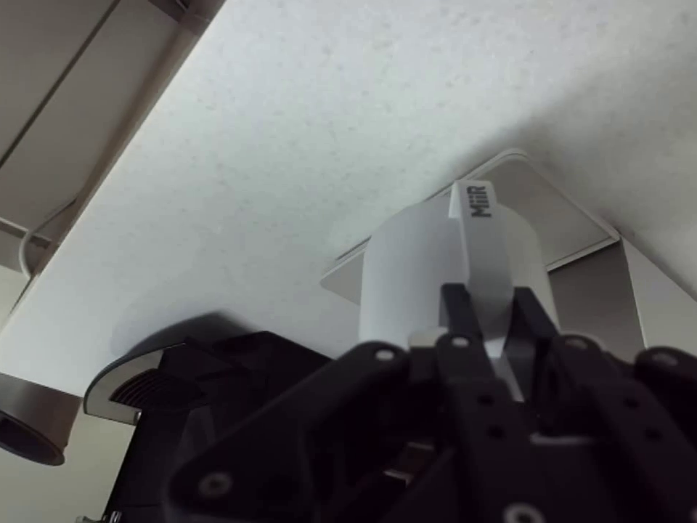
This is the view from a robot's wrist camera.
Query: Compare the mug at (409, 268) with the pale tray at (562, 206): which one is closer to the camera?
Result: Looks like the mug.
